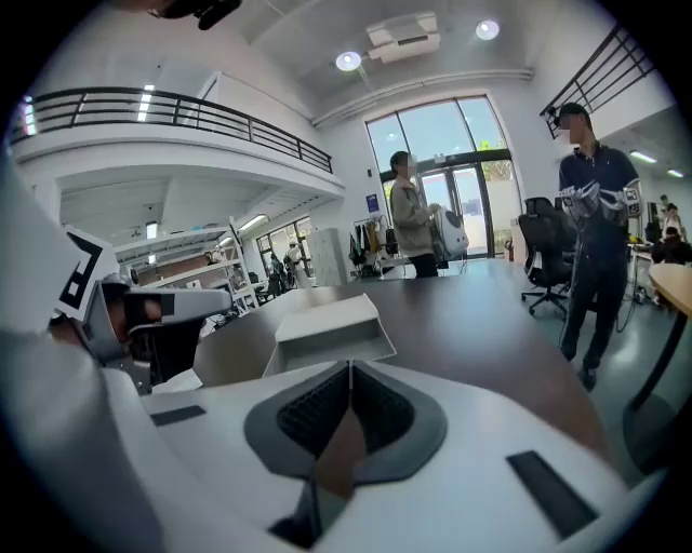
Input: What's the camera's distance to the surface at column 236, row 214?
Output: Around 3.85 metres
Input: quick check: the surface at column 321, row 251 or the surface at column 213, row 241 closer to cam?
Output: The surface at column 213, row 241
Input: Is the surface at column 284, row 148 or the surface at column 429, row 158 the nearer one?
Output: The surface at column 284, row 148
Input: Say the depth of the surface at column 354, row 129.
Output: Around 3.90 metres
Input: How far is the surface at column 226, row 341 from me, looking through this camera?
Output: Around 0.54 metres
